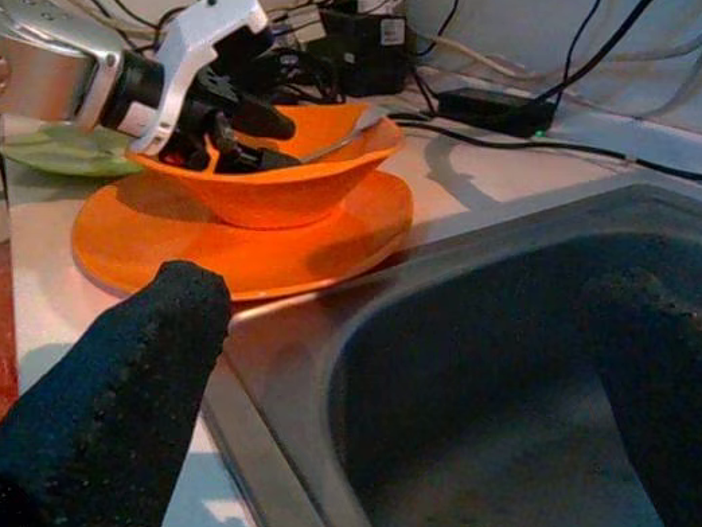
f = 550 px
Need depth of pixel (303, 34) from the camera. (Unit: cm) 72.8 centimeters
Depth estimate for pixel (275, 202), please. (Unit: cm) 32.4 centimeters
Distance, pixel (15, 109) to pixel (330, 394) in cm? 21.8 centimeters
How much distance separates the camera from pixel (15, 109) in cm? 28.2 centimeters
